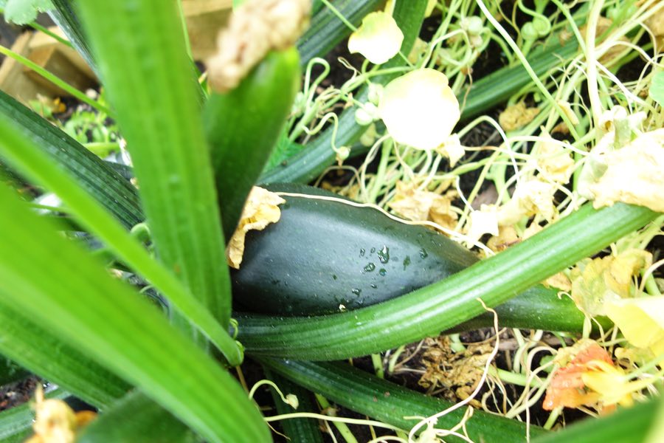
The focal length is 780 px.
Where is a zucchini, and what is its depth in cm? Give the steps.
Position in the image: (361, 278)
Endpoints: (246, 246), (609, 323)
Apparent size = √((609 - 246)² + (323 - 246)²) = 371 px
Physical size ≈ 27.3 cm
Depth = focal length × physical size / apparent size = 780 × 27.3 / 371 = 57.4 cm
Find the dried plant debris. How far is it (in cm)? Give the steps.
Position in the image: (253, 221)
Endpoints: (228, 263), (271, 192)
Apparent size = √((271 - 228)² + (263 - 192)²) = 83 px
Physical size ≈ 6.1 cm
Depth = focal length × physical size / apparent size = 780 × 6.1 / 83 = 57.3 cm
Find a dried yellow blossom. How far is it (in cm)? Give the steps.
Position in the image: (606, 280)
Endpoints: (574, 300), (648, 252)
Apparent size = √((648 - 574)² + (300 - 252)²) = 88 px
Physical size ≈ 6.2 cm
Depth = focal length × physical size / apparent size = 780 × 6.2 / 88 = 55.0 cm
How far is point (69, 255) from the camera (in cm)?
34.6
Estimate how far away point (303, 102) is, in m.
0.716
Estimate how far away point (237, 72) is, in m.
0.382
